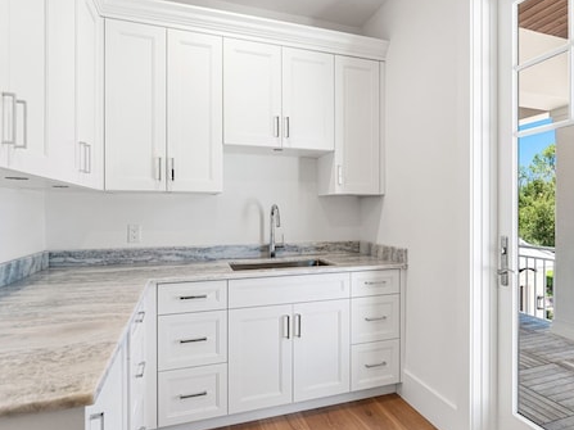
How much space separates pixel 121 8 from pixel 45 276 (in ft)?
5.09

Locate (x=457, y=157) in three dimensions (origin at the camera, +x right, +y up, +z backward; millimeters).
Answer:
(905, 305, -1888)

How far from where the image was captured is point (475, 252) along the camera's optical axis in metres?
1.81

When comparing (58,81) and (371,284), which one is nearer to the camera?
(58,81)

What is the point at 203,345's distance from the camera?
2.11 metres

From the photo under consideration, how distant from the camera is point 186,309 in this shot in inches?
82.2

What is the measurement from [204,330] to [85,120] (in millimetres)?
1245

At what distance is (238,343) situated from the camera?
7.07 ft

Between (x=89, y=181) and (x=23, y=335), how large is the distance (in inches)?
39.7

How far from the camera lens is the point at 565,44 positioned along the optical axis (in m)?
1.50

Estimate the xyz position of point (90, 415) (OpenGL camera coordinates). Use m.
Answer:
(-0.44, -0.45, -0.88)

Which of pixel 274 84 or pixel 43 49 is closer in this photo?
pixel 43 49

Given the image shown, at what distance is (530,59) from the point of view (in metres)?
1.66

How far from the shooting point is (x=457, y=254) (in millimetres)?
1896

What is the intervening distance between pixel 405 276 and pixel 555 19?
1.59m

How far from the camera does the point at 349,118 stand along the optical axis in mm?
2637

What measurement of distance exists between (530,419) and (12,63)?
241 cm

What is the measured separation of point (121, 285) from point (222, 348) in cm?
67

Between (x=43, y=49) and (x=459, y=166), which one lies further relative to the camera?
(x=459, y=166)

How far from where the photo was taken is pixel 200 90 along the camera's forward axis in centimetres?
238

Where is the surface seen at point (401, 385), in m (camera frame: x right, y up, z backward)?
(0.77, -1.14, -2.43)

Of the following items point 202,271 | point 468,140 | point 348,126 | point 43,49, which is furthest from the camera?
point 348,126

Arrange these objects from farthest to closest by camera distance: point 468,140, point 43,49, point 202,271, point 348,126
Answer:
point 348,126, point 202,271, point 468,140, point 43,49
